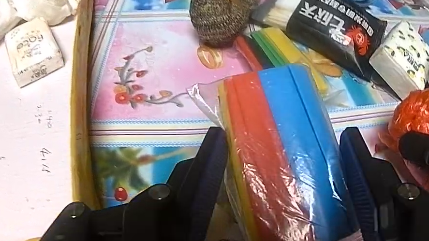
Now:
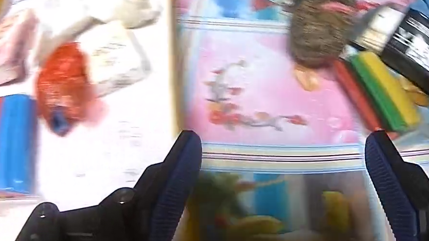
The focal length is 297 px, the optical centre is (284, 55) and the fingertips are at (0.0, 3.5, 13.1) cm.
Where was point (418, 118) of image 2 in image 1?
[326, 87]
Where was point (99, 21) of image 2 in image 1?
[24, 20]
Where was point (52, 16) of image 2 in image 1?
out of view
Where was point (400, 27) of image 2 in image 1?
[305, 1]
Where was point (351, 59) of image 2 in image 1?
[253, 35]
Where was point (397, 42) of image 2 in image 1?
[301, 15]
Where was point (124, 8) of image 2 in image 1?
[44, 6]
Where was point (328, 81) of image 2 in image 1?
[231, 59]
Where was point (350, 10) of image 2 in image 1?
out of view
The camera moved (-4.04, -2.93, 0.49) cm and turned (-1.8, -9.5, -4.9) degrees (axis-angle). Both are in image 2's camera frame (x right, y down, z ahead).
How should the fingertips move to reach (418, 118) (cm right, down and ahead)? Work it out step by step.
Match in image 1: (326, 87)
Lens distortion: too large to triangulate
Depth ~ 21.4 cm
Right of the camera ~ 10.6 cm
Down from the camera ~ 5.0 cm
Offset = (right, down, depth) - fingertips = (10.6, 5.0, 21.4) - (0.0, 3.5, 13.1) = (10.6, 1.5, 8.3) cm
Between the fingers? no
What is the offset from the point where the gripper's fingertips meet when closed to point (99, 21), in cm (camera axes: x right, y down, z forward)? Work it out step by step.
Match in image 1: (24, 20)
Lens distortion: too large to triangulate
Depth ~ 24.8 cm
Right of the camera ~ -18.0 cm
Down from the camera ~ -3.4 cm
Offset = (right, down, depth) - fingertips = (-18.0, -3.4, 24.8) - (0.0, 3.5, 13.1) = (-18.0, -6.9, 11.7) cm
Between the fingers? no
